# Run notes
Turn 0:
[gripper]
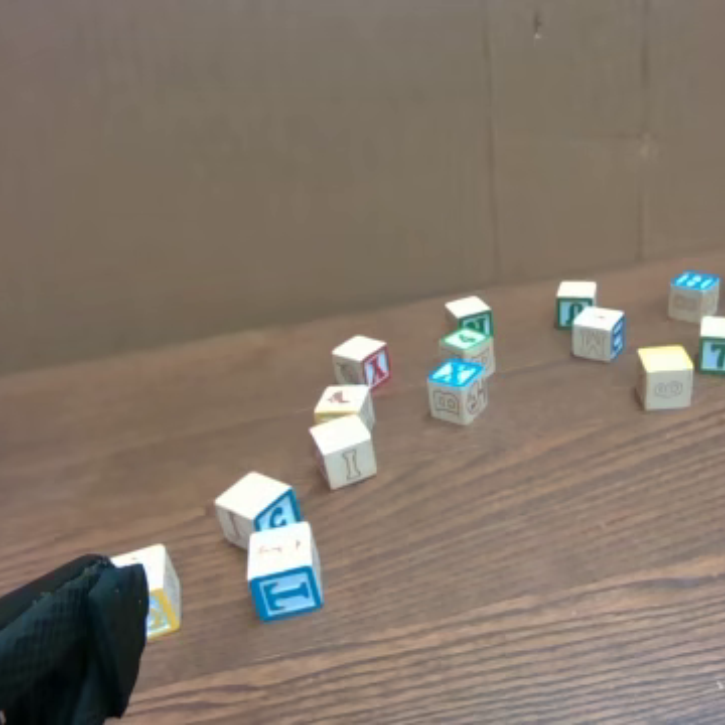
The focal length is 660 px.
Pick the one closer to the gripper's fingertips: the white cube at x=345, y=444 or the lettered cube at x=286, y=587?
the lettered cube
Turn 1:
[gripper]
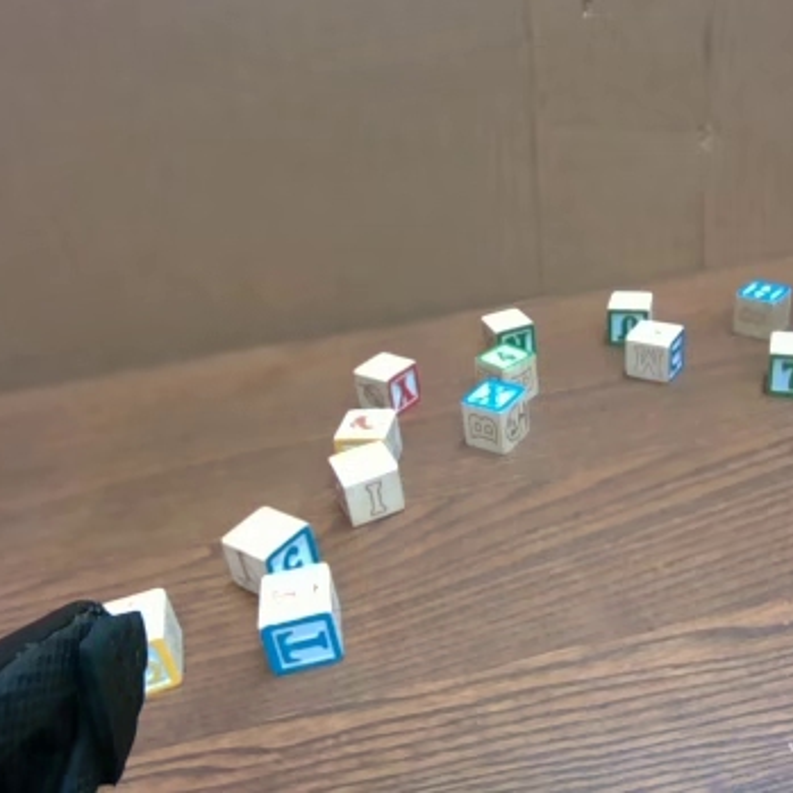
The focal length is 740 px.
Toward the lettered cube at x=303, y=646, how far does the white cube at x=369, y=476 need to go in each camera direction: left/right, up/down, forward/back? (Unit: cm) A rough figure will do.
left: 2 centimeters, down: 6 centimeters, back: 8 centimeters
